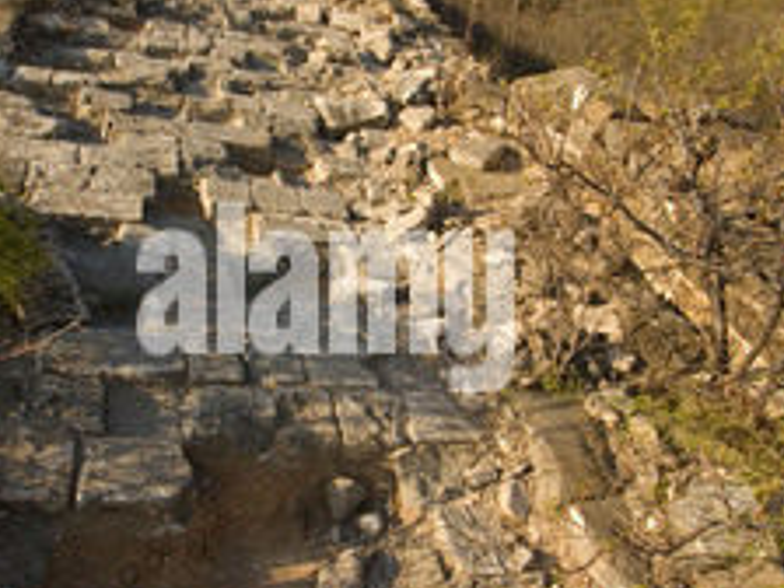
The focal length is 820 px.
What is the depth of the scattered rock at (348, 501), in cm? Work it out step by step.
Edges: (340, 476), (340, 525)
Real span ≈ 19.1 cm
Span in the image = 525 - 476 = 49 px
Depth = focal length × real span / span in the image = 820 × 19.1 / 49 = 319.6 cm
